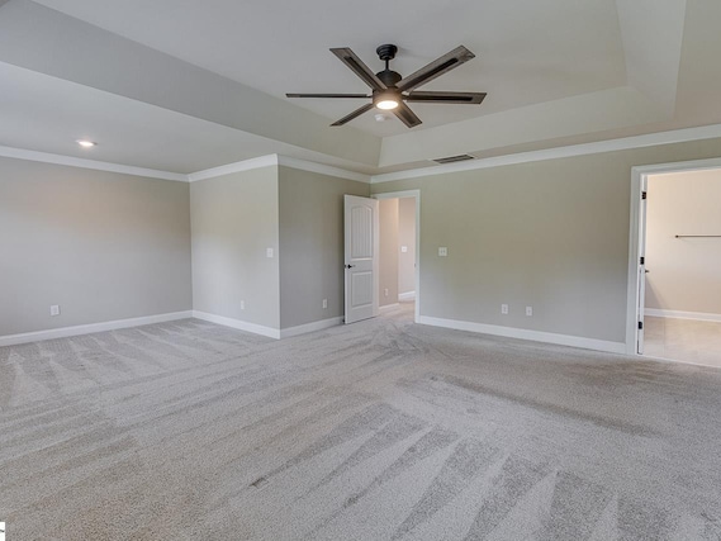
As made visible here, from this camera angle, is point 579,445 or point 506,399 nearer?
point 579,445

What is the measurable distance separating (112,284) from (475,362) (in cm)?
526

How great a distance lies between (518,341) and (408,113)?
10.9 feet

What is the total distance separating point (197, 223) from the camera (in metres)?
6.33

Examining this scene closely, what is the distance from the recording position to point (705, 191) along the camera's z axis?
6139mm

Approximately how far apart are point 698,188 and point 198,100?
750 cm

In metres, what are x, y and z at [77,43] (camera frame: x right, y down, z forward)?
(-1.99, -1.60, 2.59)

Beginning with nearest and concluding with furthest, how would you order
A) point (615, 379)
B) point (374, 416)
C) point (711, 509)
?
1. point (711, 509)
2. point (374, 416)
3. point (615, 379)

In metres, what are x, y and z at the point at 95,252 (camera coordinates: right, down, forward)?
(-3.87, -0.26, 5.37)

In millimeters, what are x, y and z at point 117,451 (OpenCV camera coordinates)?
(-1516, 1127, 2293)

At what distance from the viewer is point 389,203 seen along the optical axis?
731 cm

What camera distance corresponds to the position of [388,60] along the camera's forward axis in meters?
2.98

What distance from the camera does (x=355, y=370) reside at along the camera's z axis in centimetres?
378

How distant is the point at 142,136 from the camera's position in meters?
4.07

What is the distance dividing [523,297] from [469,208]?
4.80 feet

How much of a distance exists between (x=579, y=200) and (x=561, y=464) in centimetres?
344

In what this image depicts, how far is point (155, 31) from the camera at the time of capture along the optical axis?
266cm

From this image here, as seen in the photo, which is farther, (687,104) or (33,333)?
(33,333)

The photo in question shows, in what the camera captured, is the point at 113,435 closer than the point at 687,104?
Yes

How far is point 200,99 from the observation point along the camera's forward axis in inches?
134

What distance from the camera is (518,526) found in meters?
1.72

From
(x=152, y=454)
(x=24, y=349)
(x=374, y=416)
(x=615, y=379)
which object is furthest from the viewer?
(x=24, y=349)

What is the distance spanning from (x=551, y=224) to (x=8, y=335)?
7.03m
